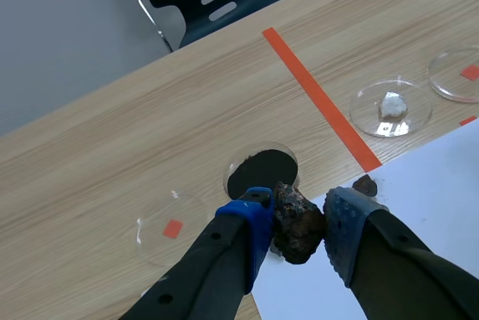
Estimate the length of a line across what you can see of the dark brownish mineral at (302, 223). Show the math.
Actual size ≈ 2.2 cm
Opposite edges: (274, 222), (326, 225)
Size in pixels = √((326 - 274)² + (225 - 222)²) = 52 px
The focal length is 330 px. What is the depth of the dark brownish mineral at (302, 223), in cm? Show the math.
Distance = focal length · actual size / size in pixels = 330 · 2.2 / 52 = 14.0 cm
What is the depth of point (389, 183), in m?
0.332
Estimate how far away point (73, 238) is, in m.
0.399
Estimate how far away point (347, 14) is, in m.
0.490
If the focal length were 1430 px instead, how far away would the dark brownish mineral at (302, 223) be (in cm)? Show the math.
Distance = focal length · actual size / size in pixels = 1430 · 2.2 / 52 = 60.5 cm
